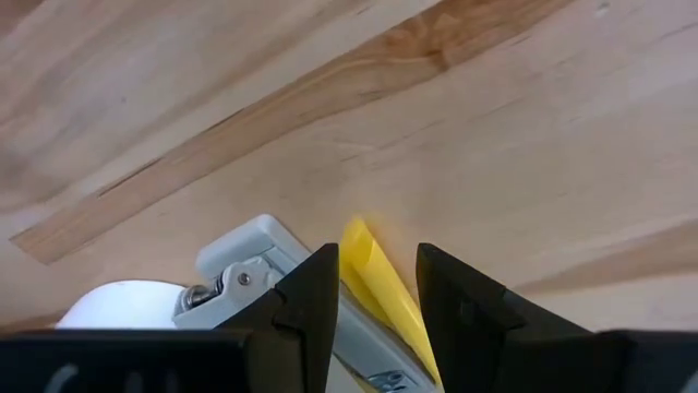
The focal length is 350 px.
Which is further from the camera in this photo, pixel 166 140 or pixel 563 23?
pixel 166 140

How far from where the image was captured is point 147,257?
0.422 feet

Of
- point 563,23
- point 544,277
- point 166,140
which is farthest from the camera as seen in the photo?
point 544,277

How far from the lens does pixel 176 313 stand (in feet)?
0.407

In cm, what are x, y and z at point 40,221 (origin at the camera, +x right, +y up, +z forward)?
(-10.7, -0.8, 12.0)

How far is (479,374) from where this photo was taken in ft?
0.218

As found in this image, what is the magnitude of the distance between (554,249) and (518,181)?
0.034 metres

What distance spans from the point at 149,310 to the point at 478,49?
14.2 centimetres

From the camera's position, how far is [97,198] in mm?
113

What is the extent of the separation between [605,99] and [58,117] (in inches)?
5.79

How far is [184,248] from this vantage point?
0.412 feet

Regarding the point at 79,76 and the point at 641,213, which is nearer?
the point at 79,76

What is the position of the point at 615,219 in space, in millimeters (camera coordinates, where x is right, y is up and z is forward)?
(85, -7, 113)

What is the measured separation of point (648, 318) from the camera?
14.1cm

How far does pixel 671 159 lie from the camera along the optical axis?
10.0cm

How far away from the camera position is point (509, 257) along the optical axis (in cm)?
12.4

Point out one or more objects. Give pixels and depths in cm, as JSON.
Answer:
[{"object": "yellow pencil", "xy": [371, 272], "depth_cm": 12.0}]

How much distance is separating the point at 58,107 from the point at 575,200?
152 millimetres
